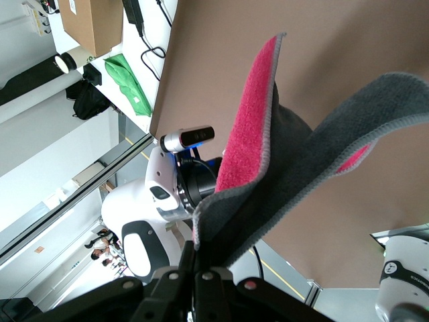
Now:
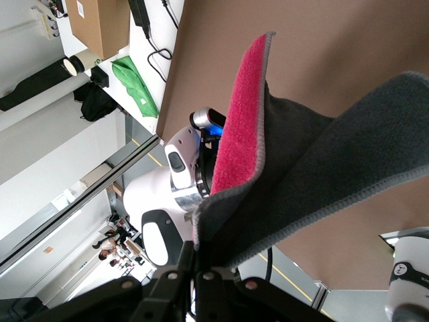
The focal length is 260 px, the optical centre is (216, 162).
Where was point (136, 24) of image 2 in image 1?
[129, 22]
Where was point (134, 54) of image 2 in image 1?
[127, 52]
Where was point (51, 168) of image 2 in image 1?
[43, 166]
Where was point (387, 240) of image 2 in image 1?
[378, 239]
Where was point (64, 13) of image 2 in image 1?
[55, 9]
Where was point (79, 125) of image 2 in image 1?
[71, 123]
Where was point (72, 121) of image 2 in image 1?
[64, 119]
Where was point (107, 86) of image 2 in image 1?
[100, 84]
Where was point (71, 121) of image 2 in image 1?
[63, 119]
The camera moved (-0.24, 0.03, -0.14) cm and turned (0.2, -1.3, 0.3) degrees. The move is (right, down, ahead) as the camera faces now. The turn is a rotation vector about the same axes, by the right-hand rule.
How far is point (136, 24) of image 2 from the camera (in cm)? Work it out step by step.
Same point in image 1: (129, 22)
Lens distortion: small
Without the rotation = (129, 22) rotated by (-0.2, 1.3, -0.3) degrees = (135, 25)
Disparity in x = 135 - 136 = -1 px, too small to triangulate
Estimated depth ≈ 88.8 cm
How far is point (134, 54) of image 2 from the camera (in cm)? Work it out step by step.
Same point in image 1: (127, 52)
Lens distortion: small
Without the rotation = (127, 52) rotated by (-0.2, 1.3, -0.3) degrees = (133, 54)
Disparity in x = 133 - 134 = -1 px, too small to triangulate
Estimated depth ≈ 104.6 cm
